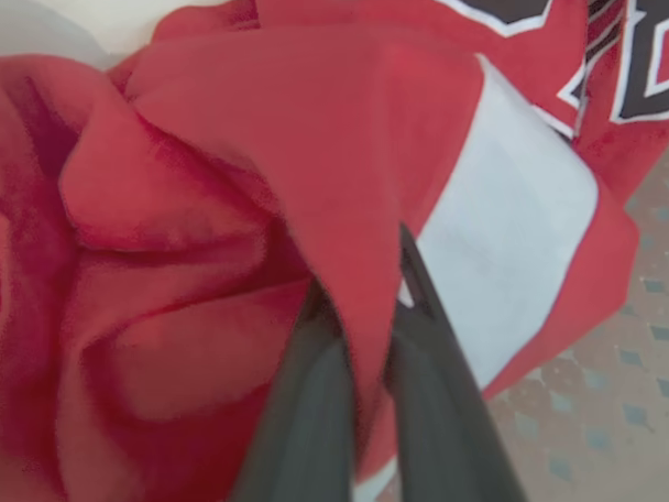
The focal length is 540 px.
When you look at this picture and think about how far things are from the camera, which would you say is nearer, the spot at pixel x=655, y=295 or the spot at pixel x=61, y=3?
spot at pixel x=655, y=295
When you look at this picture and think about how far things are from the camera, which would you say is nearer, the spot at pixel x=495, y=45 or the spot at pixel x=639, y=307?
spot at pixel x=495, y=45
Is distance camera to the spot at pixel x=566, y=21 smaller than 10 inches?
Yes.
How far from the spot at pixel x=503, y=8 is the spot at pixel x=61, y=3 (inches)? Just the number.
5.7
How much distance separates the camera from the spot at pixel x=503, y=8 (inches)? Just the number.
5.2
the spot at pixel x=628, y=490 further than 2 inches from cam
Yes.
